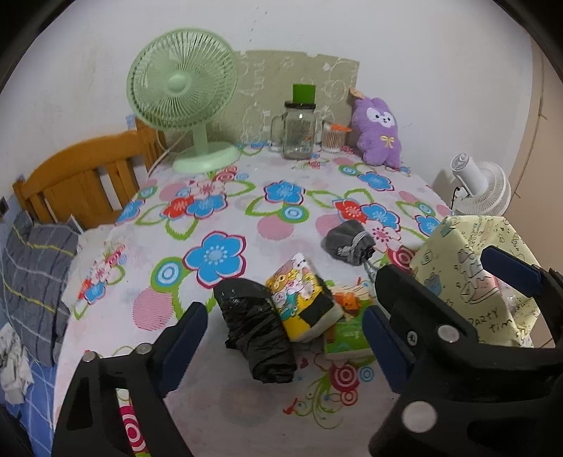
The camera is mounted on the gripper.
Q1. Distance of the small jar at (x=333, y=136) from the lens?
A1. Approx. 0.51 m

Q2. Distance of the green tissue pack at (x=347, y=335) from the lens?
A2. Approx. 0.18 m

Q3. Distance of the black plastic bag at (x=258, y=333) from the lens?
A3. Approx. 0.17 m

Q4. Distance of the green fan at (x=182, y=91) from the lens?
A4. Approx. 0.27 m

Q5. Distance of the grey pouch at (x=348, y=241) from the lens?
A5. Approx. 0.25 m

